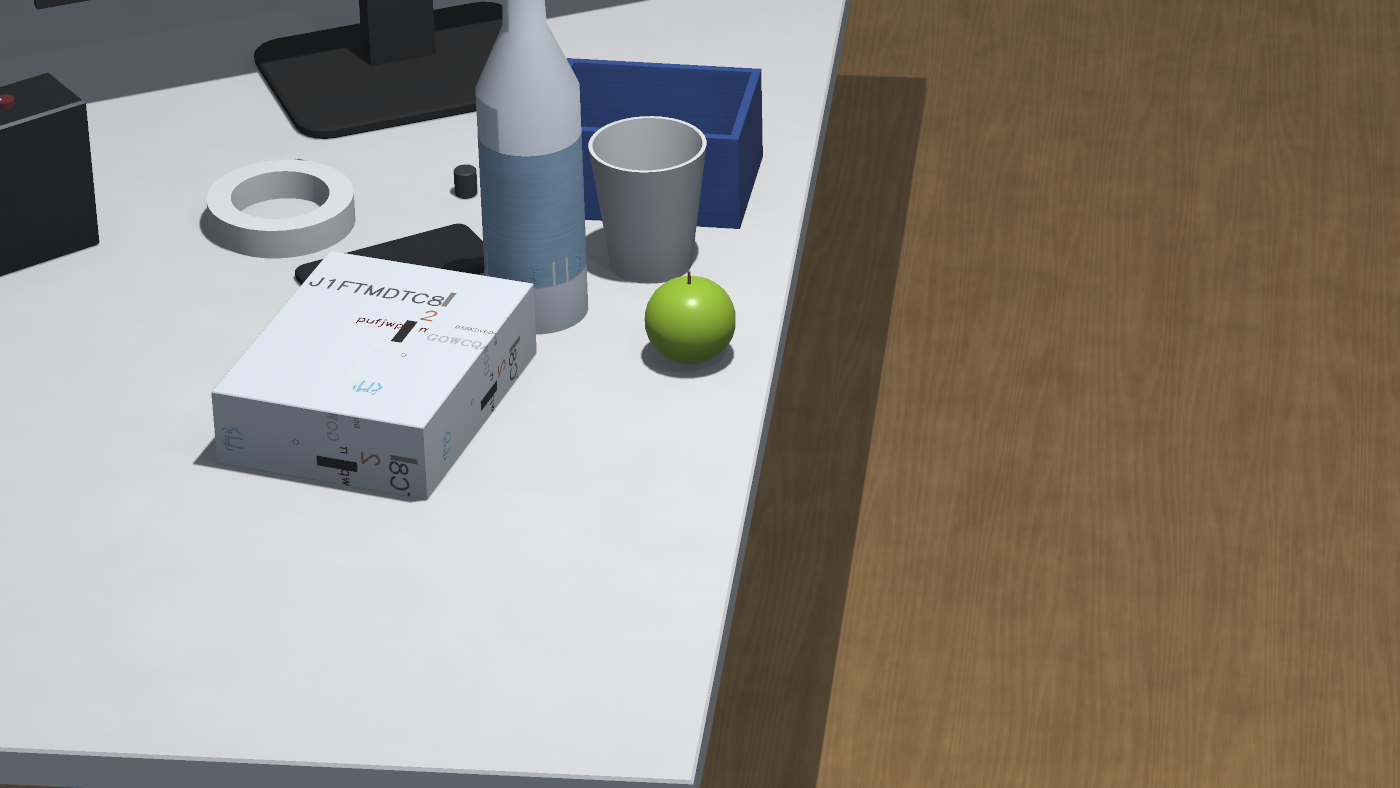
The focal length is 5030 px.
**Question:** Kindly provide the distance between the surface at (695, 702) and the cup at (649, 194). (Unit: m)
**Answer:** 0.55

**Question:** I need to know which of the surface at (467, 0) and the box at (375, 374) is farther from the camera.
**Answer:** surface at (467, 0)

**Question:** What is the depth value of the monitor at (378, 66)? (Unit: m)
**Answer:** 4.07

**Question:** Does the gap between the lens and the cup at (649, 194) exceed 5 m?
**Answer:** no

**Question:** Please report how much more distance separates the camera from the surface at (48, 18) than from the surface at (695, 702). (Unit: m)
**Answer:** 0.88

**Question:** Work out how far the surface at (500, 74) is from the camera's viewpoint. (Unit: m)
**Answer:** 3.63

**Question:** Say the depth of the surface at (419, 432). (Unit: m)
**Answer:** 3.50

